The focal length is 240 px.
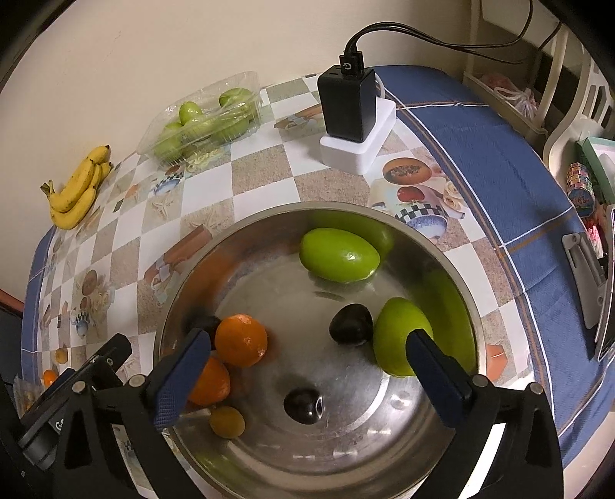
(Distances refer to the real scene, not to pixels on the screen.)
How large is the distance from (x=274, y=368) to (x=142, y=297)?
0.545 feet

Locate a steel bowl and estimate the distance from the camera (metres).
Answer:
[238,230], 0.175 metres

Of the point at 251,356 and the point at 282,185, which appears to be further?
the point at 282,185

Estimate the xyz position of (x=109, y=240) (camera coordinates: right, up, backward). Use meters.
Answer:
(-0.290, 0.035, -0.257)

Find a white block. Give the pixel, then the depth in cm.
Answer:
(364, 150), 19.3 cm

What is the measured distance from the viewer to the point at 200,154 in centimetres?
28.0

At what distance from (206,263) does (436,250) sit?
17.1 centimetres

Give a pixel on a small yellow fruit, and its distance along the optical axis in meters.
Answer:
[227,422], 0.134 meters

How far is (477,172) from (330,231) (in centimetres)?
19.2

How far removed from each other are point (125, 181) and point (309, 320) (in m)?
0.402

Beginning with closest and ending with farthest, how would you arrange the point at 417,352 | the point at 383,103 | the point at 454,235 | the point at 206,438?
the point at 417,352 < the point at 206,438 < the point at 454,235 < the point at 383,103

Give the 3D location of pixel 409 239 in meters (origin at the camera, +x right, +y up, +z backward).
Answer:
(0.071, 0.017, -0.151)

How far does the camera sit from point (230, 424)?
13.4 centimetres

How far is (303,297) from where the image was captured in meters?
0.180

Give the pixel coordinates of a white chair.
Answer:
[577,123]

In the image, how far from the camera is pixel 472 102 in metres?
0.248

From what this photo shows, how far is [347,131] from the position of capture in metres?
0.187

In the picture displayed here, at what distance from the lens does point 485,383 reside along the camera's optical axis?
5.8 centimetres

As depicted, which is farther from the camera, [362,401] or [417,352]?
[362,401]

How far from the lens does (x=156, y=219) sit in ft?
0.807

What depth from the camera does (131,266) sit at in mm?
228
